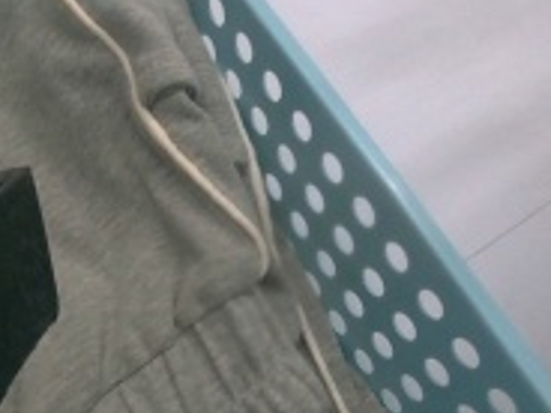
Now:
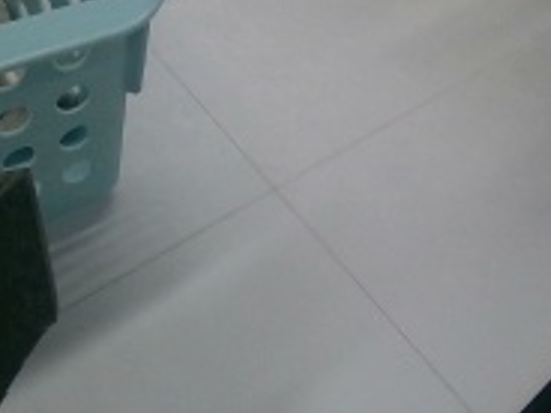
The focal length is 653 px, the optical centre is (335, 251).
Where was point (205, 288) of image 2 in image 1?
out of view
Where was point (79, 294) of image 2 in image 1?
out of view
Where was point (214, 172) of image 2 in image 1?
out of view
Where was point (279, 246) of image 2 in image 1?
out of view
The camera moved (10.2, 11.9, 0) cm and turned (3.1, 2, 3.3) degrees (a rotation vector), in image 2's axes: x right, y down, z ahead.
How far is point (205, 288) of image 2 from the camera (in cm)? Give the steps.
In image 1: out of view, so can't triangulate
Depth by eye: about 19.8 cm
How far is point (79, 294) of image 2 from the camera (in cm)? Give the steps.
In image 1: out of view, so can't triangulate
Depth by eye: about 18.7 cm
